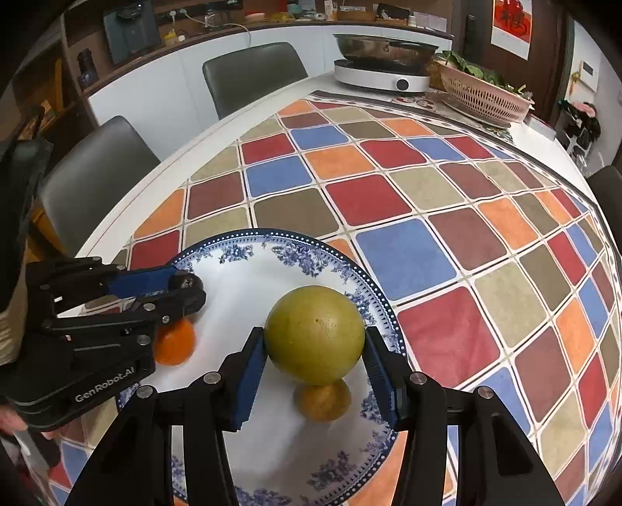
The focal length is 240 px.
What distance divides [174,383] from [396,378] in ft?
0.505

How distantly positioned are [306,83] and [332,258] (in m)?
0.612

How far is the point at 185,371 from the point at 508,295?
0.885 feet

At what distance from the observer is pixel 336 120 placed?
0.344m

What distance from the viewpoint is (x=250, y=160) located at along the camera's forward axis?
289mm

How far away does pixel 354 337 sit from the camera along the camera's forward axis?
103mm

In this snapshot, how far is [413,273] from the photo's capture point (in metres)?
0.179

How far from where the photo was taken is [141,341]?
0.267 ft

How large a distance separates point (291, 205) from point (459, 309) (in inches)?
7.05

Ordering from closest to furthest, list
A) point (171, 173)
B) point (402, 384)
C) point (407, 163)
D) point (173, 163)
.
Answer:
point (402, 384), point (407, 163), point (171, 173), point (173, 163)

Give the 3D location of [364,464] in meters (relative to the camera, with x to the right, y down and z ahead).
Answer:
(0.028, 0.111, 0.100)

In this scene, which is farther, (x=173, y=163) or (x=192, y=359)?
(x=173, y=163)

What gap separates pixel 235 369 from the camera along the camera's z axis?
8.2 cm

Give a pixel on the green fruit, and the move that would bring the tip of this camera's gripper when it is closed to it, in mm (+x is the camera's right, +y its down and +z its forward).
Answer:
(315,335), offset (-1, -9, -32)

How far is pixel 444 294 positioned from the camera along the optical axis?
167 mm

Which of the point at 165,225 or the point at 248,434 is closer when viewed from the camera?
the point at 248,434

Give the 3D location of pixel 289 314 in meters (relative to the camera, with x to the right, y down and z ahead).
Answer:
(-0.011, 0.020, 0.103)

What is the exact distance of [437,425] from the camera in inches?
1.95
